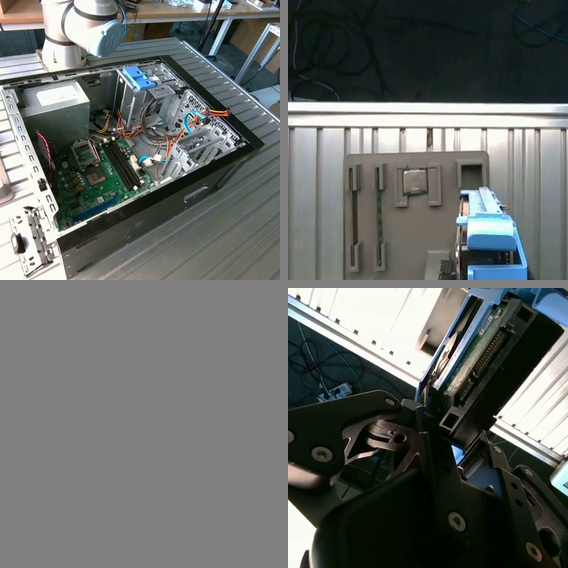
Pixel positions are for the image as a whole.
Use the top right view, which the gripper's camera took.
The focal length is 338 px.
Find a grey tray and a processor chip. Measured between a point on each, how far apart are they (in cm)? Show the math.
Grey tray: pixel (415, 224), depth ~ 48.1 cm
Processor chip: pixel (418, 182), depth ~ 47.7 cm
Difference across the image ~ 6.1 cm
Depth difference = 48.1 - 47.7 = 0.4 cm
Straight-line distance = sqrt(difference across the image**2 + depth difference**2) = sqrt(6.1**2 + 0.4**2) = 6.1 cm
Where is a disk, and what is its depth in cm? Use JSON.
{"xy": [492, 276], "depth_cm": 11.0}
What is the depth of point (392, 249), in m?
0.48
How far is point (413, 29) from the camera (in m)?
1.33
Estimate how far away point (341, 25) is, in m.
1.31
